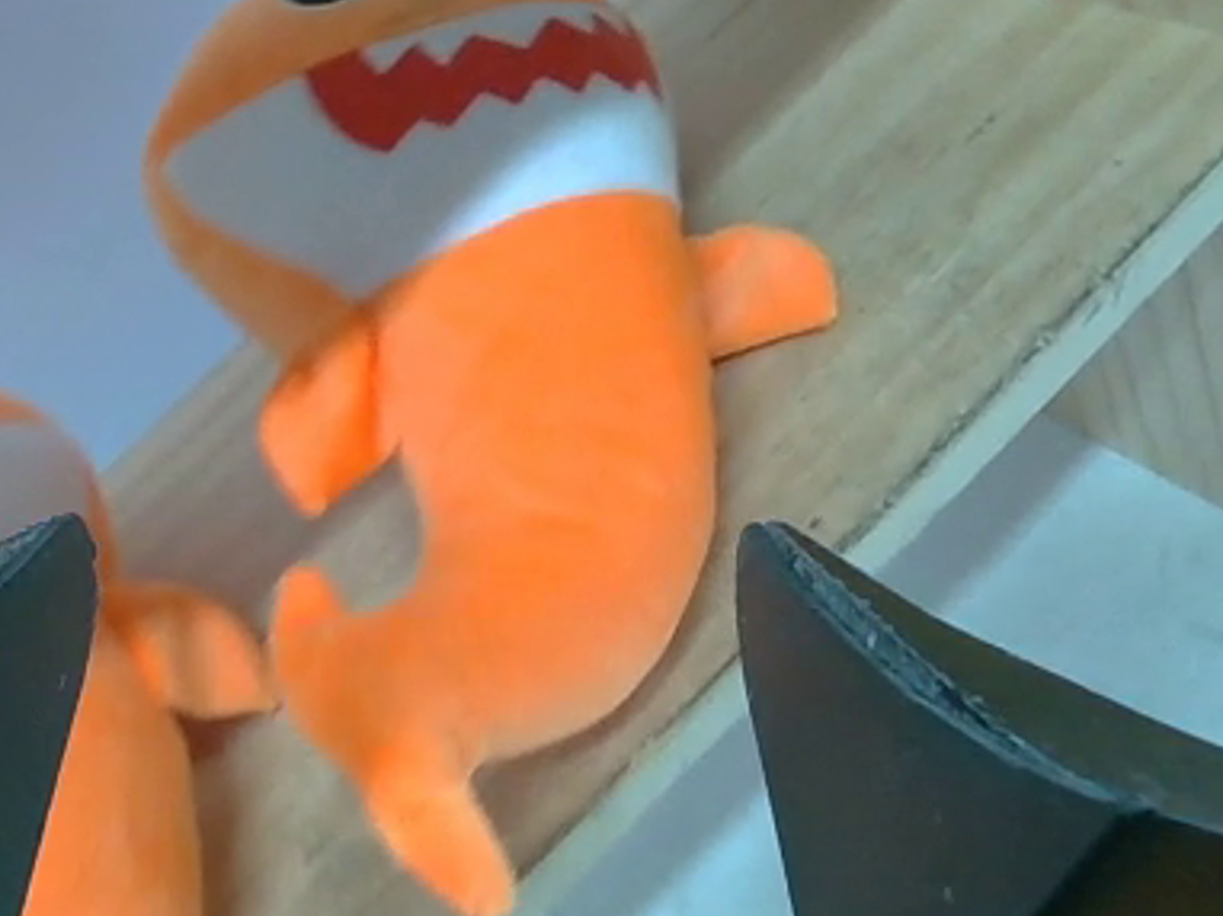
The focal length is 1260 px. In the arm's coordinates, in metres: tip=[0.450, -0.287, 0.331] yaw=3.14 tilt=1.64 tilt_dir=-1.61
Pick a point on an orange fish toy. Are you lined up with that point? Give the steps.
Orange fish toy: pixel (414, 177)
Spot straight below the gripper: (721, 865)
Gap right in the image ≈ -0.019 m
Gap up in the image ≈ 0.114 m
Image right, in the arm's axes = (cos(yaw), sin(yaw)) = (cos(3.14), sin(3.14)) = (-1.000, 0.002)
Image up, in the arm's axes = (-sin(yaw), cos(yaw)) = (-0.002, -1.000)
Move = gap right * image right + gap up * image up = -0.019 * (-1.000, 0.002) + 0.114 * (-0.002, -1.000) = (0.019, -0.114) m
Target = tip + move = (0.450, -0.287) + (0.019, -0.114) = (0.469, -0.401) m
Distance to move = sqrt(0.019^2 + (-0.114)^2) = 0.116 m
Lined up (within 0.02 m)? 0.116 >= 0.02, so no
